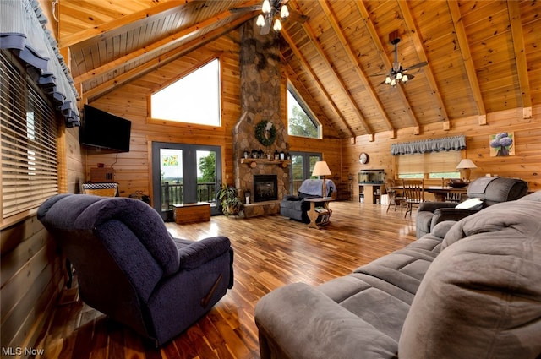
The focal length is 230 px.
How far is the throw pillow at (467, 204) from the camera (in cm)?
277.0
